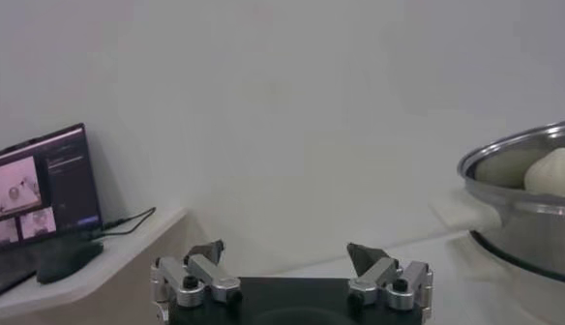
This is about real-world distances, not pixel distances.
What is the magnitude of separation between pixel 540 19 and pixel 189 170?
2.391 ft

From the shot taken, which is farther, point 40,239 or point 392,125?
point 40,239

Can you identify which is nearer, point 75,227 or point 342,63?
point 342,63

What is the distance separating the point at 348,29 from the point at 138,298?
0.774 m

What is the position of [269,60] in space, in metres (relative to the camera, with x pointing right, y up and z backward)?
(-0.027, 0.206, -0.654)

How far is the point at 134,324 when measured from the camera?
772 millimetres

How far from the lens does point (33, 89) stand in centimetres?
72.4

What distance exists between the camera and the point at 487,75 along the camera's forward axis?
0.610 meters

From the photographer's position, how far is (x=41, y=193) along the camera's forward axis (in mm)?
706

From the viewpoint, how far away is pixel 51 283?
0.433 m

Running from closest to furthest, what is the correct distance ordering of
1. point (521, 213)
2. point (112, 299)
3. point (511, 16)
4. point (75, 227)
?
point (521, 213) → point (511, 16) → point (75, 227) → point (112, 299)

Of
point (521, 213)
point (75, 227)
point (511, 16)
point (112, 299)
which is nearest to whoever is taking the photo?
point (521, 213)

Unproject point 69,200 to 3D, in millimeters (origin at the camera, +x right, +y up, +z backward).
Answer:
(-478, -85, -694)

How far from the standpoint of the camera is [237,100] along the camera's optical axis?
67.1cm

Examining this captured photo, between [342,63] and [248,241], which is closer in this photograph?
[342,63]

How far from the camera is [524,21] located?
23.29 inches

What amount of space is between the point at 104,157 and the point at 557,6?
0.941 metres

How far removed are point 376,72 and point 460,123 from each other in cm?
18.8

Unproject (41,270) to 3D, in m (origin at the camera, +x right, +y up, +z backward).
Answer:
(-0.350, -0.156, -0.443)

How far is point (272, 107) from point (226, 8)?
8.67 inches

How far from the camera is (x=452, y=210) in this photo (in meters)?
0.327

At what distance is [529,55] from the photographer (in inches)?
23.53

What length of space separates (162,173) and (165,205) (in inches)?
2.90
